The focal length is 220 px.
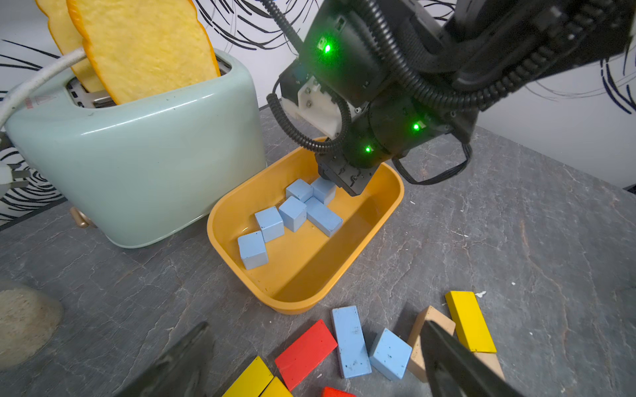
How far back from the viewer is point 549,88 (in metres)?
0.47

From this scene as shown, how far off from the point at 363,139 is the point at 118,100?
9.21 inches

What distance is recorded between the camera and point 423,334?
0.09 metres

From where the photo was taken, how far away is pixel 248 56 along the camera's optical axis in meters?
0.48

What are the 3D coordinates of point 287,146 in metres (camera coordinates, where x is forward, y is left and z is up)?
(0.445, 0.057, 0.100)

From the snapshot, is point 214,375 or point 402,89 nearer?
point 402,89

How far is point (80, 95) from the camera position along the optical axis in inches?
8.33

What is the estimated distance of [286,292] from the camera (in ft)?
0.88

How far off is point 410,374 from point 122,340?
0.30 metres

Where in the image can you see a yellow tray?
(299,302)

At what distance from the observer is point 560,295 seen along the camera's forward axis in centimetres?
29.6

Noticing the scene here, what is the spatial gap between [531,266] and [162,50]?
1.714ft

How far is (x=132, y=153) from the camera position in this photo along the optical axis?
8.23 inches

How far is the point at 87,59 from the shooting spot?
0.668 ft

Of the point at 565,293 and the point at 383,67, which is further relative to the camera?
the point at 565,293

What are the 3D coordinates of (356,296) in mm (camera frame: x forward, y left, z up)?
(276, -50, -112)

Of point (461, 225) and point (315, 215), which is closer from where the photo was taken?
point (315, 215)

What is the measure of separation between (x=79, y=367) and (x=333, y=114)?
1.131 ft
